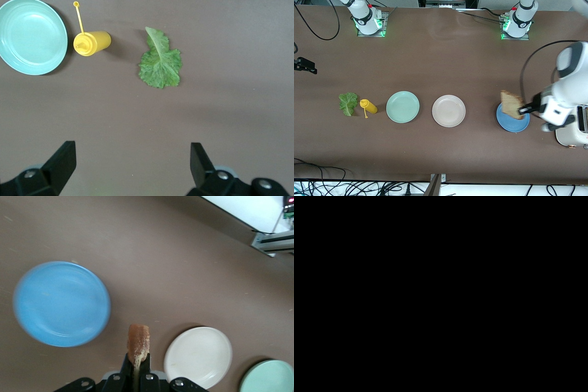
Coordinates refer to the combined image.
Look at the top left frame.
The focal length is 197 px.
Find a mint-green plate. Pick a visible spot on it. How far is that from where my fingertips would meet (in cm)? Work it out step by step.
Where the fingertips would meet: at (135, 146), depth: about 16.4 cm
Mint-green plate: at (29, 36), depth: about 52.4 cm
Ahead = object depth - fingertip depth = 52.4 - 16.4 = 36.0 cm
Right of the fingertips: about -30.9 cm
Down from the fingertips: about -16.4 cm
Straight-line distance = sqrt(ahead^2 + right^2 + down^2) = sqrt(36.0^2 + (-30.9)^2 + (-16.4)^2) = 50.2 cm
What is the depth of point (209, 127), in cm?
57.1
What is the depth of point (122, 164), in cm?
61.0
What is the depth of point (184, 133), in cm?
57.9
